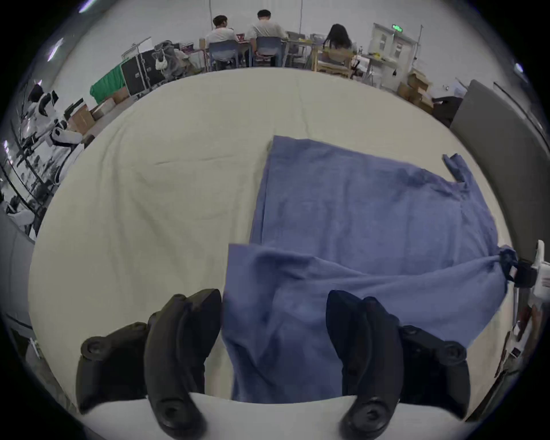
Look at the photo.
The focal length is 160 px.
> Depth-wise, the surface at (312, 81) or the surface at (316, 168): which comes first? Tell me briefly.
The surface at (316, 168), I think.
> Is the surface at (228, 156) less than 10 cm out from the lens?
No
> What's the camera's distance to the surface at (383, 102)? A rough figure will do. Tell me briefly.
45 cm, roughly.
> Between the surface at (199, 147) and the surface at (228, 156), what's the distance? A rough figure will do. Tell me briefly.
6 cm
> If I'm looking through this camera, how far away is the surface at (199, 147)? A rough figure will do. Answer in a sentence.
The camera is 23 cm from the surface at (199, 147).
> What's the camera depth reading for the surface at (261, 179)? A rough figure will do. Answer in a sentence.
I'd estimate 20 cm.
> Please tell me the depth of the surface at (256, 93) as seen from the camera. A rough figure will do. Tell me briefly.
Maybe 36 cm.
> Find the distance between the surface at (383, 102) and the surface at (256, 93). A rough figure will do. Tell me briefly.
Roughly 52 cm in a straight line.
